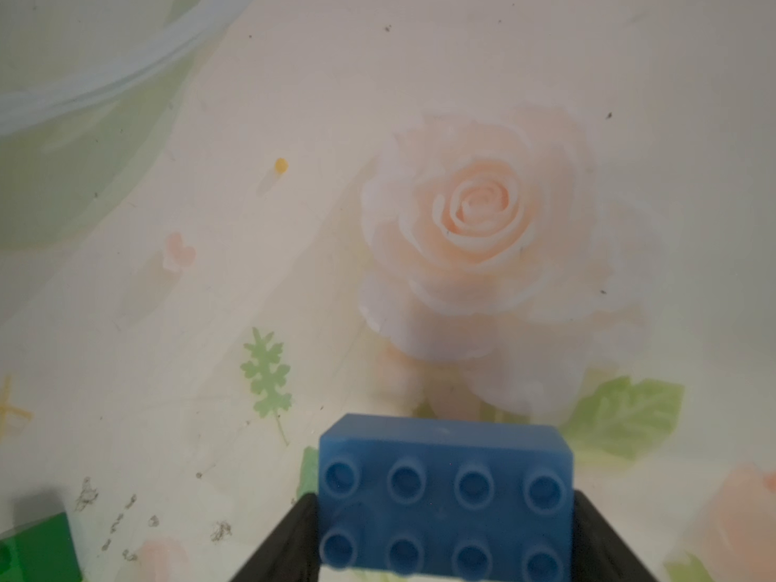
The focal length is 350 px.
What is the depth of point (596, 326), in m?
0.137
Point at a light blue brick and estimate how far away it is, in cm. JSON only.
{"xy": [448, 497], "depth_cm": 8.5}
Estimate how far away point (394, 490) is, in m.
0.084
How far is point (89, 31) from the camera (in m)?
0.168
